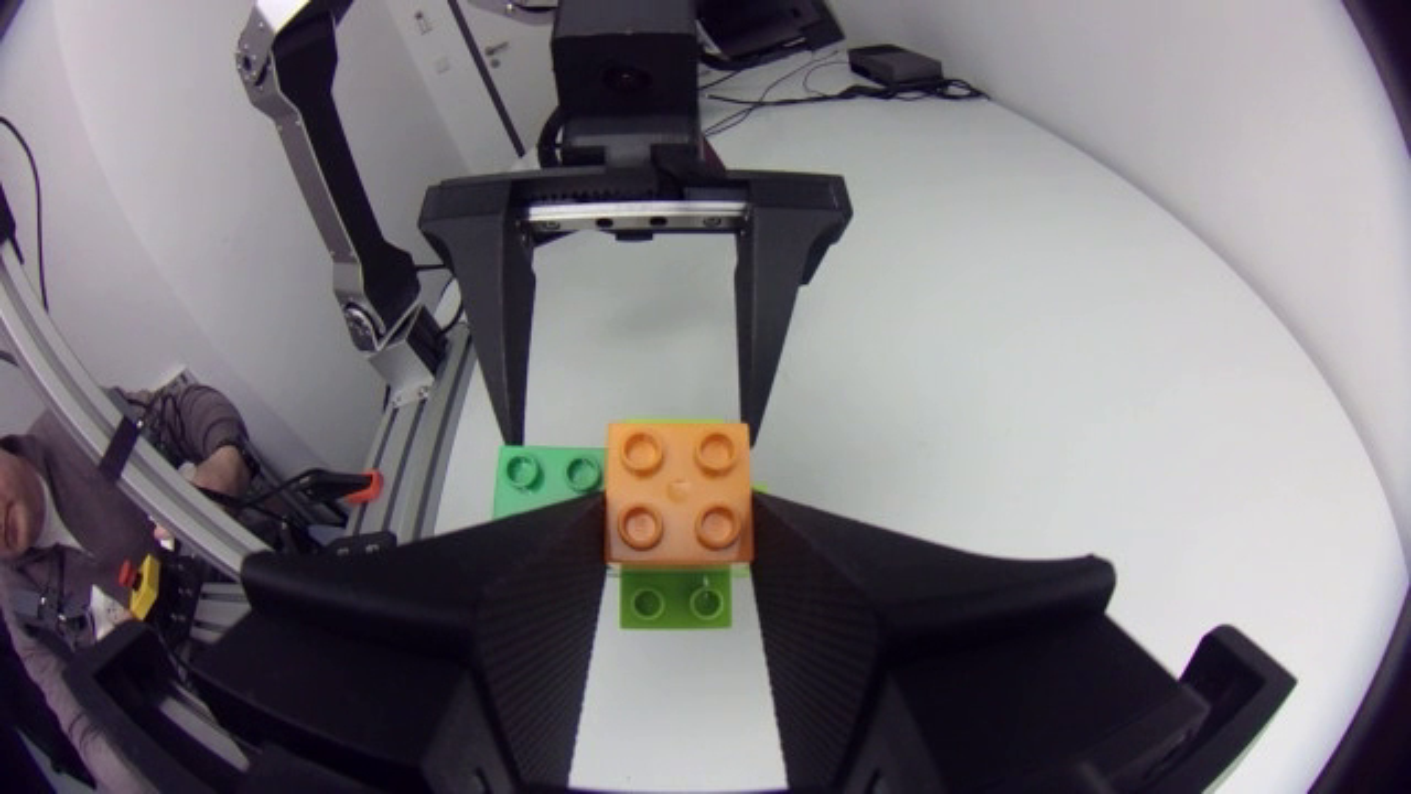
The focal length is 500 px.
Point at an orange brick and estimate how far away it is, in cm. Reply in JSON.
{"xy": [677, 497], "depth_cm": 10.9}
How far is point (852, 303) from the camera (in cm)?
42.7
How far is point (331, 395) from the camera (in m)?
1.353
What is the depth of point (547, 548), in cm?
6.8
